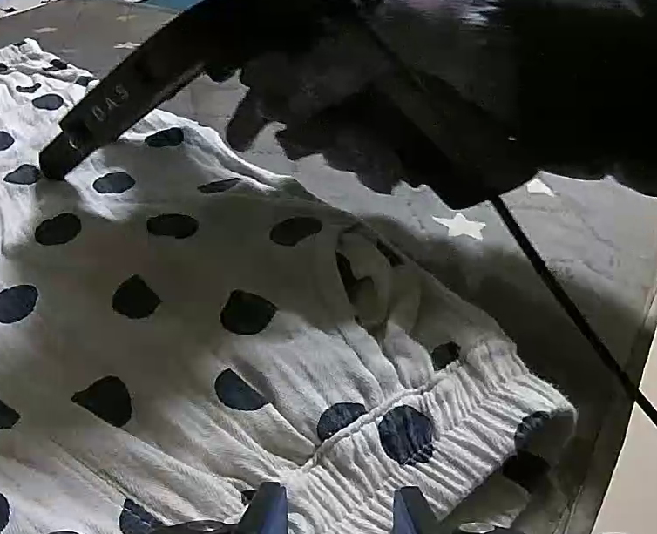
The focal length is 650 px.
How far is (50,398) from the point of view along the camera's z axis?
18.2 cm

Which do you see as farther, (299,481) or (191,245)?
(191,245)

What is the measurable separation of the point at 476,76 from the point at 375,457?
0.145 m

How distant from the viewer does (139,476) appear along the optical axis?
0.529 ft

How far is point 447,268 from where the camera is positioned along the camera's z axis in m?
0.283

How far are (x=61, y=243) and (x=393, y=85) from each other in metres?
0.147

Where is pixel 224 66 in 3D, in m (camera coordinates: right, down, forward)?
(-0.038, -0.074, 0.227)

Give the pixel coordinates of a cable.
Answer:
(639, 394)

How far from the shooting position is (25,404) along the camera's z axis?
17.9 cm

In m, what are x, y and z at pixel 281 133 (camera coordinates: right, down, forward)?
(-0.020, -0.056, 0.269)

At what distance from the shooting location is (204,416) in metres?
0.181

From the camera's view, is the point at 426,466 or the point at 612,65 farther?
the point at 612,65

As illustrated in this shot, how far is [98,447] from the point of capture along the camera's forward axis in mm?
169

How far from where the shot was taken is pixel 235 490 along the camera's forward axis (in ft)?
0.531

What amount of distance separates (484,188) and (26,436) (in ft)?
0.640

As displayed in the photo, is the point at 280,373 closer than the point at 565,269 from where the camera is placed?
Yes

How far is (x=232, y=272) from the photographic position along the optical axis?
0.776ft

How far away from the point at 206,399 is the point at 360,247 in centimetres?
9.1
